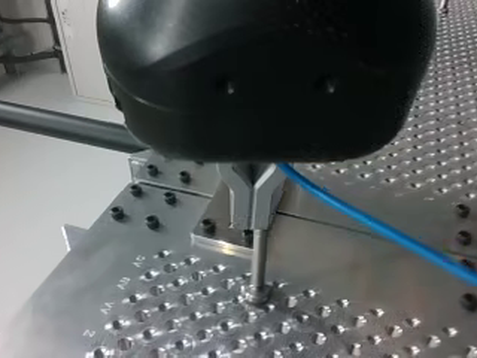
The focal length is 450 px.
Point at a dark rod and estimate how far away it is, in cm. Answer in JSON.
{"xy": [6, 112], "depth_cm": 53.1}
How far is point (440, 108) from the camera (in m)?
0.468
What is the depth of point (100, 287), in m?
0.291
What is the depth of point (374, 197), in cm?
35.9
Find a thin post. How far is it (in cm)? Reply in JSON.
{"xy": [260, 264], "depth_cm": 26.3}
